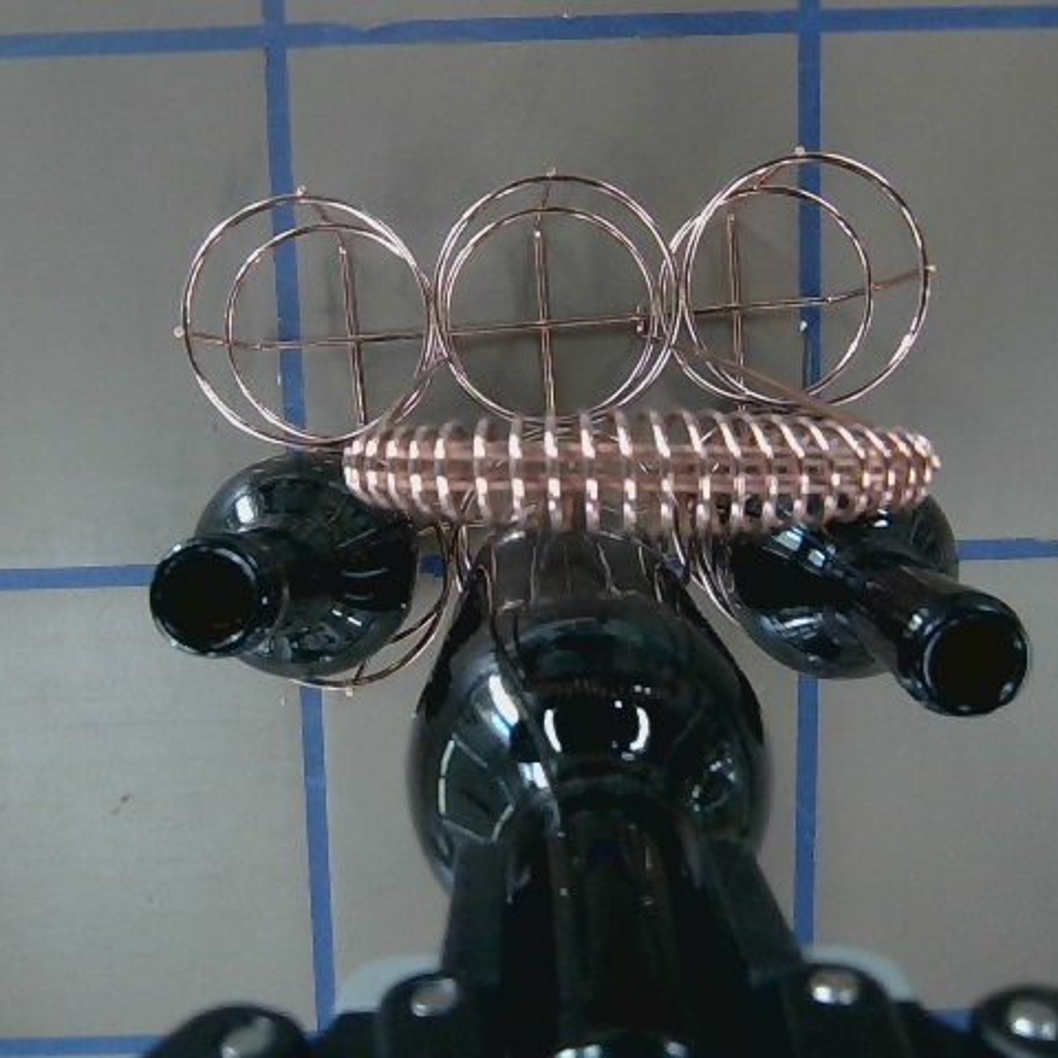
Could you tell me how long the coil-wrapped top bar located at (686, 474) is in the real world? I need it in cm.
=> 9.4 cm
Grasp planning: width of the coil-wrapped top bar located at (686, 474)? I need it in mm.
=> 19 mm
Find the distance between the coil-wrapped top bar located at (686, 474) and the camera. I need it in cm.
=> 15.4 cm
